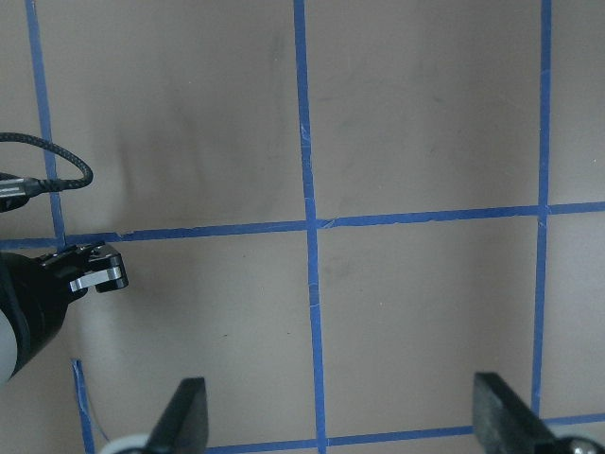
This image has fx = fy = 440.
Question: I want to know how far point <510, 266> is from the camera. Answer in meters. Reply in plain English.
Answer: Point <510, 266> lies at roughly 0.459 meters from the camera.

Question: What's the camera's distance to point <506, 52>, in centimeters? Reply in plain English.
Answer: Point <506, 52> has a depth from the camera of 42.4 centimeters.

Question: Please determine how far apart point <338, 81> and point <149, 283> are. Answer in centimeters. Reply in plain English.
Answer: A string stretched from point <338, 81> to point <149, 283> would measure 27.2 centimeters.

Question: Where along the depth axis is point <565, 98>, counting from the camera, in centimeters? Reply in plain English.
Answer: Point <565, 98> appears at a camera distance of 43.5 centimeters.

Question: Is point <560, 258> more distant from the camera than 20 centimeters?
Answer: Yes

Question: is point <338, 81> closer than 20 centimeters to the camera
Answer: No

